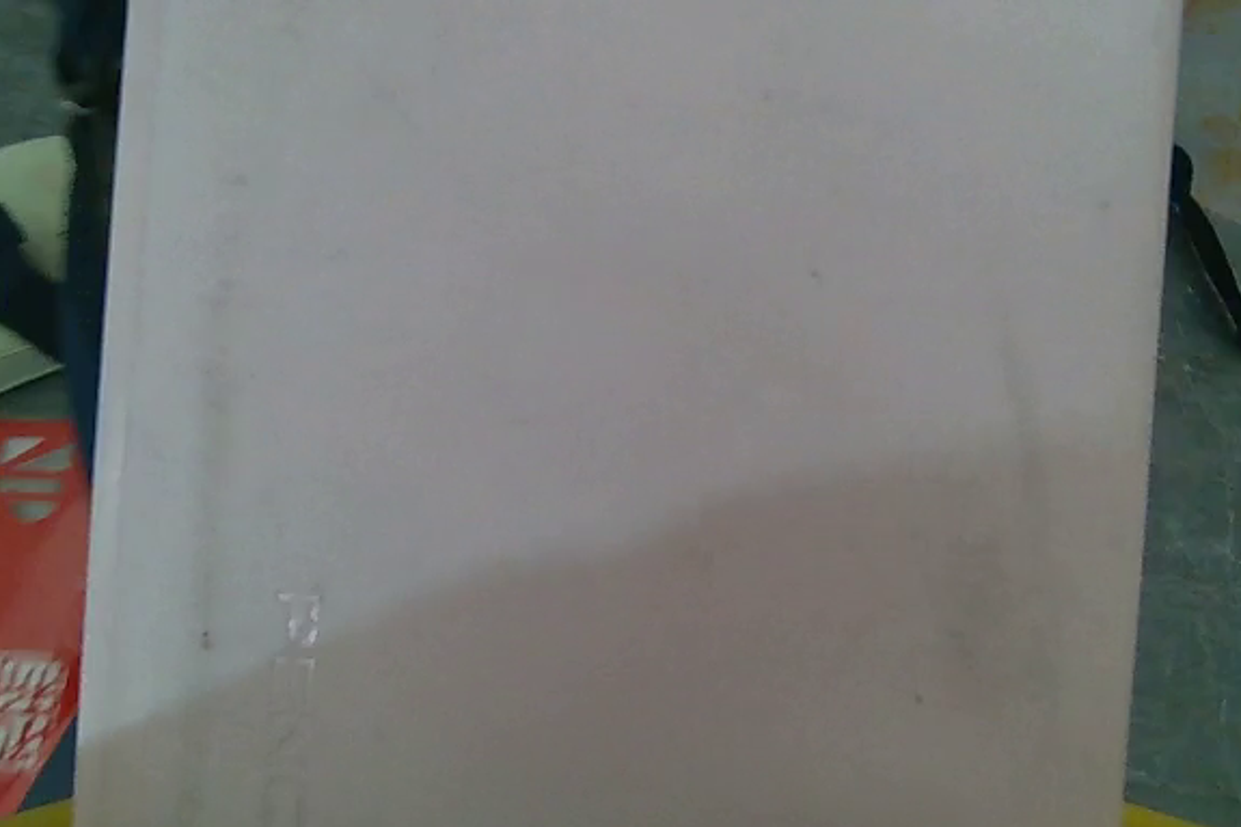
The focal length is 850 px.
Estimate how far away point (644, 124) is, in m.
0.07
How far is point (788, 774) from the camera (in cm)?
6.2
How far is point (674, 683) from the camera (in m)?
0.06
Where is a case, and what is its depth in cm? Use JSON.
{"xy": [618, 497], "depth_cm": 6.4}
